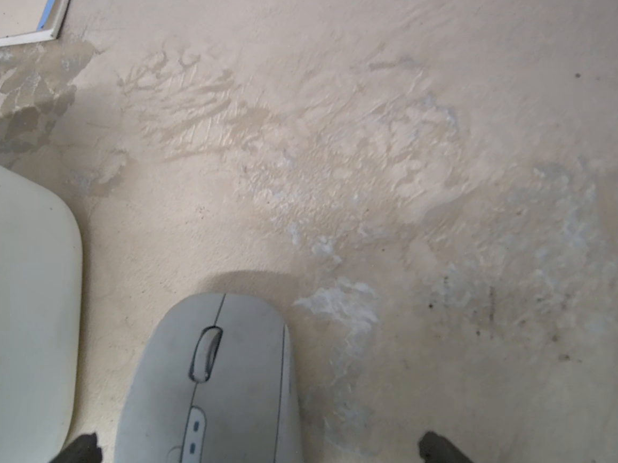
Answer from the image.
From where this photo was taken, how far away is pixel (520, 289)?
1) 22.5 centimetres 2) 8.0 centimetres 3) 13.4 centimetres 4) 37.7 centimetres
3) 13.4 centimetres
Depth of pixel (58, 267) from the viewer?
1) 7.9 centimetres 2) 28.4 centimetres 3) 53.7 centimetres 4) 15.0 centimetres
4) 15.0 centimetres
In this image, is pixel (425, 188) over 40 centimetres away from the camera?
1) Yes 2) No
2) No
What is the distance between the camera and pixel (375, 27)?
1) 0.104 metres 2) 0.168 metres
2) 0.168 metres
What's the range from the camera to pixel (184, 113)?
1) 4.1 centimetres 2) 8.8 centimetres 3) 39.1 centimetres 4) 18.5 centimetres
4) 18.5 centimetres
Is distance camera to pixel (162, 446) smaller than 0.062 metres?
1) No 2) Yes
1) No
